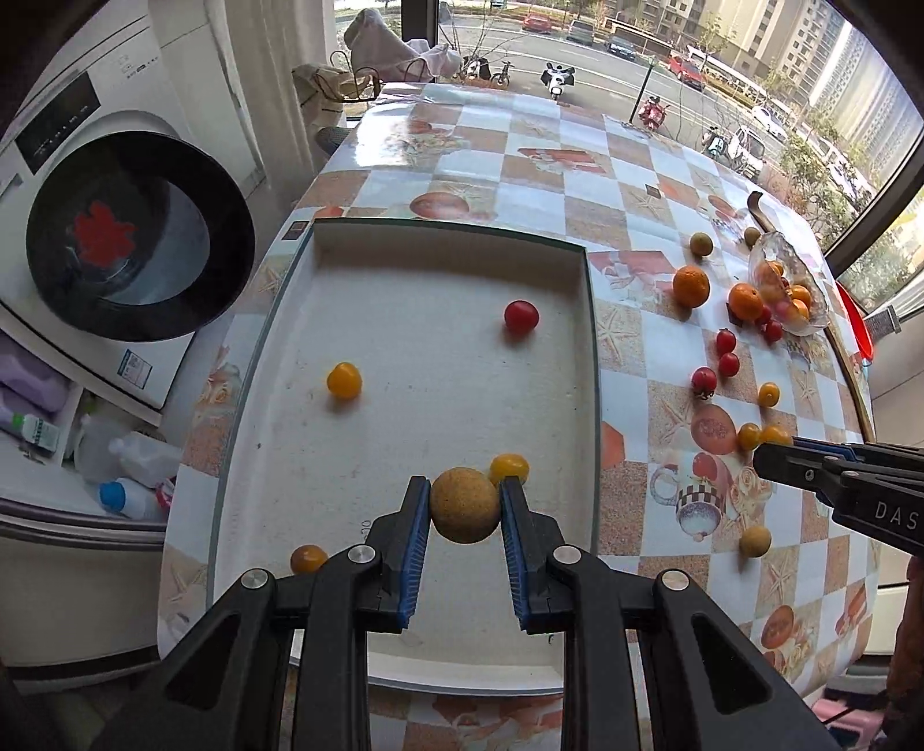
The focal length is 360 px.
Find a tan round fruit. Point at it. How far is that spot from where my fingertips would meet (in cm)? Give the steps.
Where the fingertips would meet: at (464, 487), depth ≈ 13.1 cm
Tan round fruit: at (463, 496), depth ≈ 11.0 cm
Ahead = object depth - fingertip depth = 11.0 - 13.1 = -2.1 cm
Right of the fingertips ≈ 0.0 cm
Down from the fingertips ≈ -0.3 cm
Straight-line distance = √(ahead² + right² + down²) = √((-2.1)² + 0.0² + (-0.3)²) = 2.1 cm
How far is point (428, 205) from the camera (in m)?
0.295
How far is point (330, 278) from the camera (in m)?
0.258
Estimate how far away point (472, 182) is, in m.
0.312
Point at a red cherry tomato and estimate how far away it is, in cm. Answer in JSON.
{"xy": [521, 316], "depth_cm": 23.4}
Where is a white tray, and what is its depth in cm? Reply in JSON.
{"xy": [409, 301], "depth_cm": 25.2}
